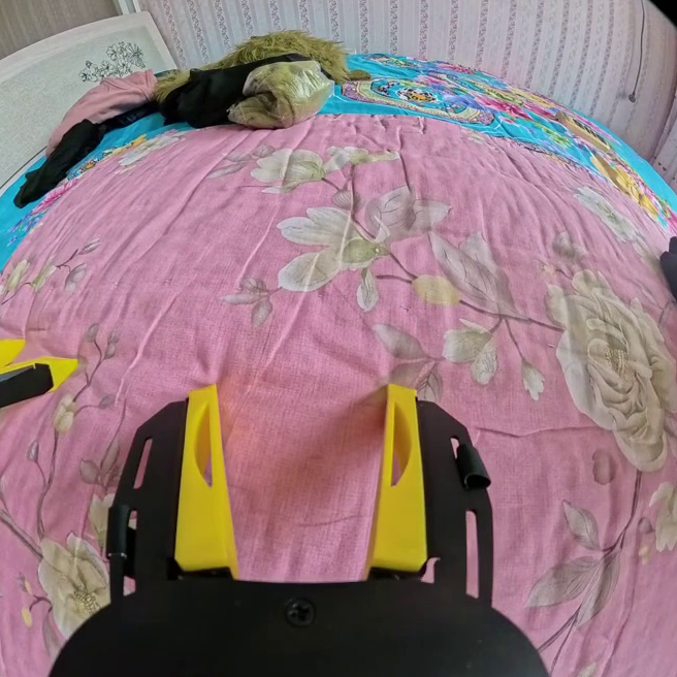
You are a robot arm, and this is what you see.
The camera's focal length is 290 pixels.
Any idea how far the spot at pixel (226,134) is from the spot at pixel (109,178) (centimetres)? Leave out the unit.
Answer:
20.8
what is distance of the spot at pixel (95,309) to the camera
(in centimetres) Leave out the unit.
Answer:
19.6
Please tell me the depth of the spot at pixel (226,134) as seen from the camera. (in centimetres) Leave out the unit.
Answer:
39.5
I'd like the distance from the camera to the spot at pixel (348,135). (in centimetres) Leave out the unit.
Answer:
36.4
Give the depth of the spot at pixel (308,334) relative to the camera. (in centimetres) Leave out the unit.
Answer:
18.9
